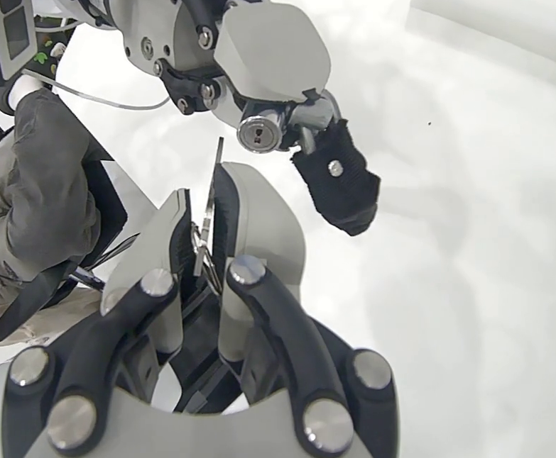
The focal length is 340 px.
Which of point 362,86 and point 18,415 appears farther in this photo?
point 362,86

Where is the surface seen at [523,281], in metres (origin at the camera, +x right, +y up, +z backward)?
(0.232, -0.049, -0.361)

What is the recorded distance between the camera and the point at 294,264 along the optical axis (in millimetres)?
101

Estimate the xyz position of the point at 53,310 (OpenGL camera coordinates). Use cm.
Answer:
(-59.7, -22.3, -83.8)

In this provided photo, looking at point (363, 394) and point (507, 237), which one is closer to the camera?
point (363, 394)

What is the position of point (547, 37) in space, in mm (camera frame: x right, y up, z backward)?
(227, 159, -291)

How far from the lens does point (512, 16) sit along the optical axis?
29.2 cm

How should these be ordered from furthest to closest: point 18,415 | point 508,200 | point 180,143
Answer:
point 180,143, point 508,200, point 18,415

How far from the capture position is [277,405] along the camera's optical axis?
0.221ft

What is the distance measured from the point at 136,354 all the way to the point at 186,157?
0.421 meters

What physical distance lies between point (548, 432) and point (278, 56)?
0.443 m

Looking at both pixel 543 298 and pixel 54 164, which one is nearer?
pixel 543 298

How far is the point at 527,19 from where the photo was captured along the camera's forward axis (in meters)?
0.288

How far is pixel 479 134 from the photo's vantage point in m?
0.355

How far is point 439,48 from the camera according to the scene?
0.352 m

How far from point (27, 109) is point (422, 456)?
833 millimetres

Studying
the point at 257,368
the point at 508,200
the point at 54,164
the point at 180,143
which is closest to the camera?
the point at 257,368

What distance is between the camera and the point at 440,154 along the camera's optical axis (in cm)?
36.9

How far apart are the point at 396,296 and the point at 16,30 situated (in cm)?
40.1

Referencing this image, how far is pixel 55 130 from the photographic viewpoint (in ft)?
1.809

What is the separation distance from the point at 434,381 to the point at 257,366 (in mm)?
379

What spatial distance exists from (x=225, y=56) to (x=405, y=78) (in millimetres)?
304

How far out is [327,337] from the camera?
8.6cm
